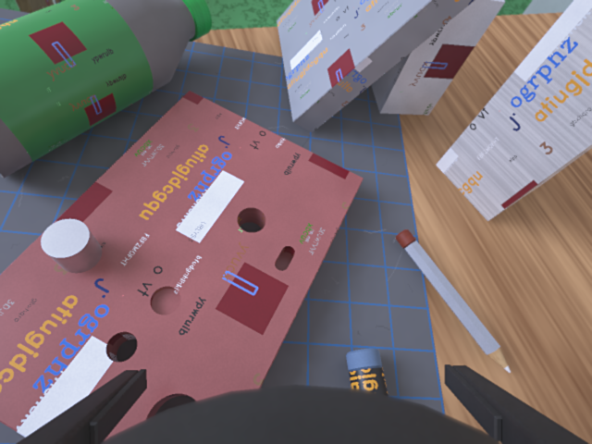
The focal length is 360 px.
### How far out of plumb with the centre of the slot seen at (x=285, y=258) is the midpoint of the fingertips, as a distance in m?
0.059

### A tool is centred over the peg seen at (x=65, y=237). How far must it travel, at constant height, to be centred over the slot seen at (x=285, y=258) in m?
0.095

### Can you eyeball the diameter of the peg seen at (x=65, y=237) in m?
0.018

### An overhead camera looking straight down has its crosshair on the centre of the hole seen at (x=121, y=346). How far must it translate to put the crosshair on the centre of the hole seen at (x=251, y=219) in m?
0.082

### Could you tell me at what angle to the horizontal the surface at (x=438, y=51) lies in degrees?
90

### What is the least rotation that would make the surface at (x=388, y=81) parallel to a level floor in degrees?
90

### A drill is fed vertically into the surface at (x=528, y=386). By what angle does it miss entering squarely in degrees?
0

